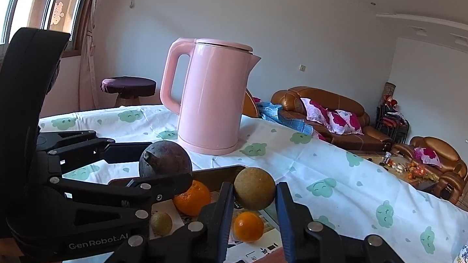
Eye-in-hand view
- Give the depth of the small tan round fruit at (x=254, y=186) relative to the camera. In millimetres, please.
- The camera is 113 mm from the small tan round fruit at (x=254, y=186).
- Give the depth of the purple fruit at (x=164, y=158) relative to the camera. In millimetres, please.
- The camera is 148 mm from the purple fruit at (x=164, y=158).
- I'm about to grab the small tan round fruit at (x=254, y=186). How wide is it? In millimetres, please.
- Around 24 mm across.
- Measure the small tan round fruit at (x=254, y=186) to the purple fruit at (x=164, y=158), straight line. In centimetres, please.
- Somewhere around 8.0 cm.
